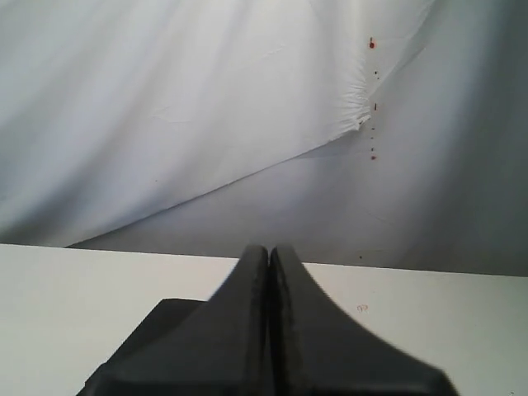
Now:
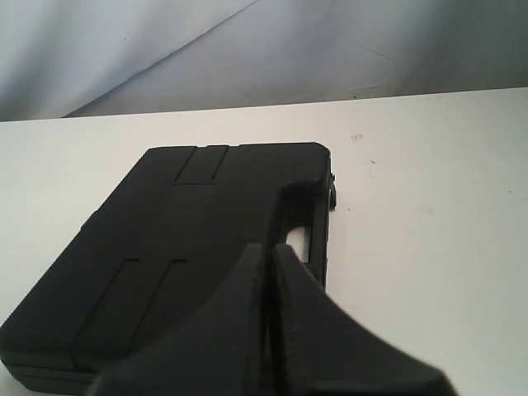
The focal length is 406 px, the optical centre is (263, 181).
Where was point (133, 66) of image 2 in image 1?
[157, 204]
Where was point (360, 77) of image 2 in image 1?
[367, 240]
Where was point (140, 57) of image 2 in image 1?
[165, 197]
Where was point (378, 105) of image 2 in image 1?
[384, 275]
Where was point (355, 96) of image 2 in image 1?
[361, 258]
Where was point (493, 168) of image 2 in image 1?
[498, 362]
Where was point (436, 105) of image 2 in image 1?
[440, 283]
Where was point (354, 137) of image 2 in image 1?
[361, 307]
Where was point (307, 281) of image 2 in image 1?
on the gripper
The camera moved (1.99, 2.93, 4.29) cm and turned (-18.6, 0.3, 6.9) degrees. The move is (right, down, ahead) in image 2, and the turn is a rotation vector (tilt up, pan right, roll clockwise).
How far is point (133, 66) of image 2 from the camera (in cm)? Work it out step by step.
Same point in image 1: (157, 204)
Lens distortion: small
Without the rotation = (157, 204) rotated by (18.6, -0.3, -6.9) degrees = (147, 83)
Parallax in y = 83 - 66 = 17 px
Pixels from centre = 83 - 181 = -98 px
Depth = (focal length * move down - pixels from centre * move ahead) / parallax = (406 * 2.93 - (-98) * 4.29) / 17 = (1189.58 - (-420.42)) / 17 = 1610 / 17 = 94.7 cm
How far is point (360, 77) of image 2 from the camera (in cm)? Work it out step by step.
Same point in image 1: (367, 240)
Lens distortion: small
Without the rotation = (367, 240) rotated by (18.6, -0.3, -6.9) degrees = (364, 94)
Parallax in y = 94 - 77 = 17 px
Pixels from centre = 94 - 181 = -87 px
Depth = (focal length * move down - pixels from centre * move ahead) / parallax = (406 * 2.93 - (-87) * 4.29) / 17 = (1189.58 - (-373.23)) / 17 = 1562.81 / 17 = 91.9 cm
